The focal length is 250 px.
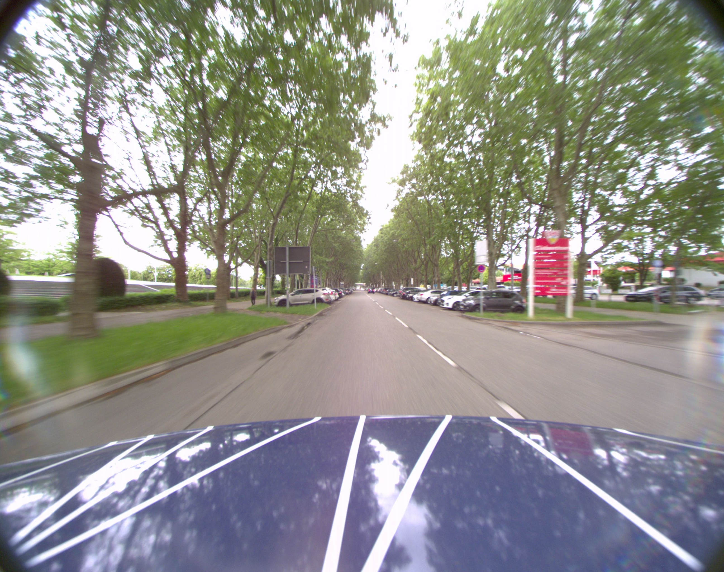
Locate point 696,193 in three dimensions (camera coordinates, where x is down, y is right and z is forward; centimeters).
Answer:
(-587, 2053, 1566)

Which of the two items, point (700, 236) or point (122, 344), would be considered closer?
point (122, 344)

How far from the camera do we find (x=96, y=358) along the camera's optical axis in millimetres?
4859

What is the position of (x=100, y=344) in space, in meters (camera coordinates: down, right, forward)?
(1.48, -7.00, 6.78)

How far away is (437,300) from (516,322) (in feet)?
36.1

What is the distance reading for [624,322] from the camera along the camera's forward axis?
432 inches

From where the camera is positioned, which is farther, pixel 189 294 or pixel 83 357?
pixel 189 294

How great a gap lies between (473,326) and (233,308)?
60.4ft

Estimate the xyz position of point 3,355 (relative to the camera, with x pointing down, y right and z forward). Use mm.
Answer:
(1483, -8079, 5708)

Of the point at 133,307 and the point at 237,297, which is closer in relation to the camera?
the point at 133,307

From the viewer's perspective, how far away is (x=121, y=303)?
1631 cm

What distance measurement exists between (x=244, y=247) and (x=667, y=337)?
43.0m

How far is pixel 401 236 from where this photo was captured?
43497 millimetres

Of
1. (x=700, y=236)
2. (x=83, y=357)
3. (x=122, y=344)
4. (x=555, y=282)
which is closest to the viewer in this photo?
(x=83, y=357)

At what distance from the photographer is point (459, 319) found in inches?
544

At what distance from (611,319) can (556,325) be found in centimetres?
357

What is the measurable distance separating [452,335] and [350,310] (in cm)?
982

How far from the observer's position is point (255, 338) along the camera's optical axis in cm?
784

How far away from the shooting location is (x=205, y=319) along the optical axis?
12.1 meters

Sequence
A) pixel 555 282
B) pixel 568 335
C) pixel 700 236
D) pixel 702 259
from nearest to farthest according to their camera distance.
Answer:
pixel 568 335 < pixel 555 282 < pixel 700 236 < pixel 702 259

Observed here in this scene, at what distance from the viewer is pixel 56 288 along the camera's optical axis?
2124 cm

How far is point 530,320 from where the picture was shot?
11.4 metres

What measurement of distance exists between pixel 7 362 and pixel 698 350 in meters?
16.4
